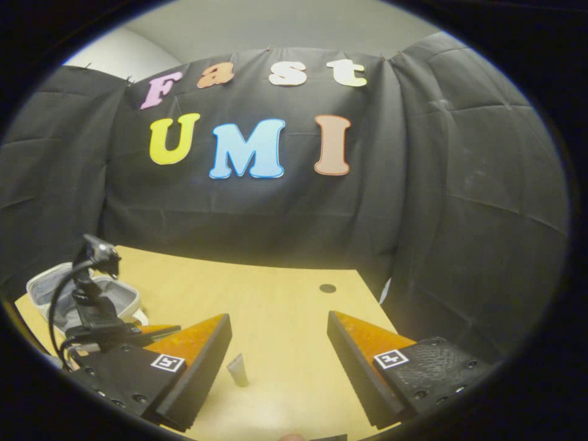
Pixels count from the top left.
Estimate the camera's range to pixel (362, 157). Round it. Answer: 0.77 m
Estimate the camera's range to pixel (222, 154). Round it. Answer: 0.80 m
Estimate the camera's range to pixel (225, 206). Round it. Answer: 0.83 m
Estimate the camera's range to pixel (293, 368). Round it. Answer: 0.27 m
Estimate the camera's range to pixel (417, 226). Round it. Answer: 0.67 m
